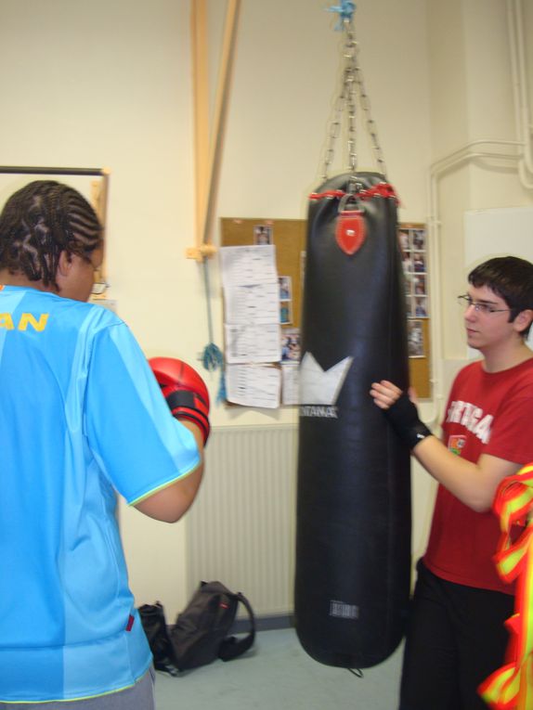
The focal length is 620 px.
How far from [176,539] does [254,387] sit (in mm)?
811

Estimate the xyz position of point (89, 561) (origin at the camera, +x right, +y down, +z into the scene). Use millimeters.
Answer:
(-256, 298, 901)

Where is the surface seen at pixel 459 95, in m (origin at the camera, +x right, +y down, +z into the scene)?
(0.96, -1.29, 3.09)

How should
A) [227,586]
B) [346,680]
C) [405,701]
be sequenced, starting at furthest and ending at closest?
[227,586] > [346,680] > [405,701]

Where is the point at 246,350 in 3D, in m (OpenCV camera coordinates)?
(-0.10, -0.02, 3.01)

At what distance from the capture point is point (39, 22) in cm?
286

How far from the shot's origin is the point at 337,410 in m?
1.40

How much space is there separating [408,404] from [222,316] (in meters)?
1.76

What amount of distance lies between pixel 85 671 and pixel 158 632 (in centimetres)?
190

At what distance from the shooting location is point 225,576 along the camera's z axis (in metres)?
2.98

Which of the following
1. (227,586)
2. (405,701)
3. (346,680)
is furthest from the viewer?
(227,586)

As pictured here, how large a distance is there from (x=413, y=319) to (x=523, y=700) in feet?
7.69

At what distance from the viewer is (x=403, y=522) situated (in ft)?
4.71

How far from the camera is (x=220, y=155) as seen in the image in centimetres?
264

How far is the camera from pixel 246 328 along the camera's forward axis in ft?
9.89

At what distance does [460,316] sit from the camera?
124 inches

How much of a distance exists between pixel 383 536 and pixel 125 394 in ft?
2.51

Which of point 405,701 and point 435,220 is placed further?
point 435,220

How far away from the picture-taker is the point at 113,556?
926 millimetres

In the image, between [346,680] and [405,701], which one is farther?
[346,680]

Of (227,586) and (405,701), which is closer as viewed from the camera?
(405,701)

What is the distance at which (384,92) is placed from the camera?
129 inches

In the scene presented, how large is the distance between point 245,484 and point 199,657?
0.77 meters
